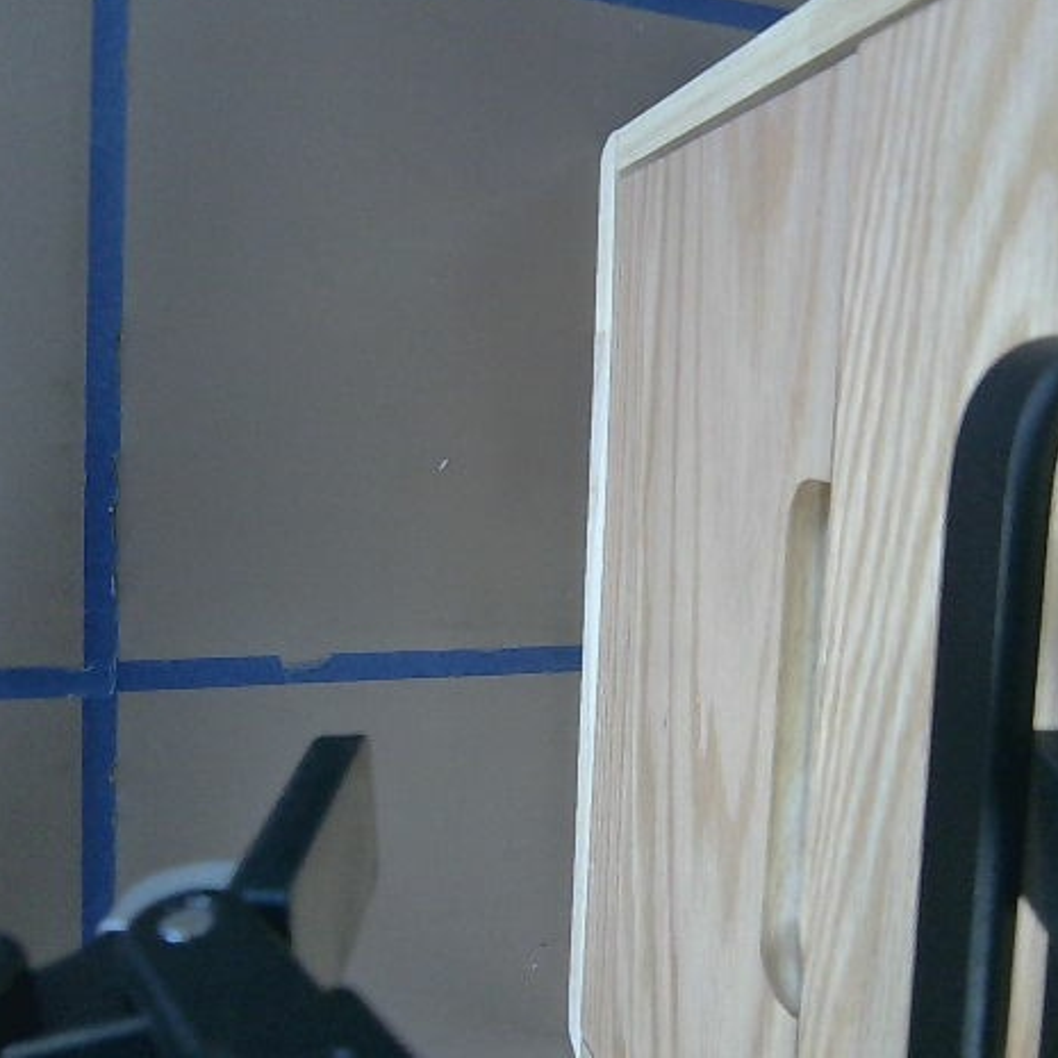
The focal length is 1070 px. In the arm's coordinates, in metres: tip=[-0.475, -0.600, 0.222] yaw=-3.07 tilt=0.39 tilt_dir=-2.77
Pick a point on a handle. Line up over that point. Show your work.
Handle: pixel (993, 720)
Spot straight below the gripper: (422, 567)
Offset right in the image ≈ 0.024 m
Offset up in the image ≈ 0.014 m, ignoring height (the point only appears below the landing spot because of the viewpoint)
Image right, in the arm's axes = (cos(yaw), sin(yaw)) = (cos(-3.07), sin(-3.07)) = (-0.997, -0.072)
Image up, in the arm's axes = (-sin(yaw), cos(yaw)) = (0.072, -0.997)
Move = offset right · image right + offset up · image up = 0.024 · (-0.997, -0.072) + 0.014 · (0.072, -0.997) = (-0.023, -0.016) m
New position = tip + move = (-0.475, -0.600) + (-0.023, -0.016) = (-0.498, -0.616) m
Distance to move = √((-0.023)² + (-0.016)²) = 0.028 m
Already lined up (within 0.02 m)? 0.028 ≥ 0.02, so no
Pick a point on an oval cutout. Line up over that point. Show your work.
Oval cutout: pixel (792, 738)
Spot straight below the gripper: (422, 567)
Offset right in the image ≈ 0.056 m
Offset up in the image ≈ -0.023 m
Image right, in the arm's axes = (cos(yaw), sin(yaw)) = (cos(-3.07), sin(-3.07)) = (-0.997, -0.072)
Image up, in the arm's axes = (-sin(yaw), cos(yaw)) = (0.072, -0.997)
Move = offset right · image right + offset up · image up = 0.056 · (-0.997, -0.072) + (-0.023) · (0.072, -0.997) = (-0.057, 0.019) m
New position = tip + move = (-0.475, -0.600) + (-0.057, 0.019) = (-0.532, -0.581) m
Distance to move = √((-0.057)² + 0.019²) = 0.060 m
Already lined up (within 0.02 m)? 0.060 ≥ 0.02, so no
